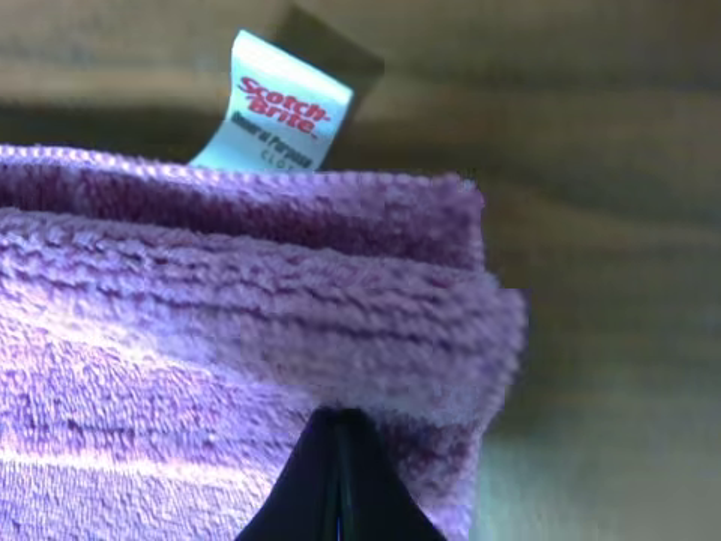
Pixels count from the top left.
**gripper aperture needed for the white label? [m]**
The white label: about 0.020 m.

**I'd like the distance from the camera to the purple cloth. [m]**
It's about 0.093 m away.

**Give the depth of the white label relative to the camera. [m]**
Maybe 0.091 m.

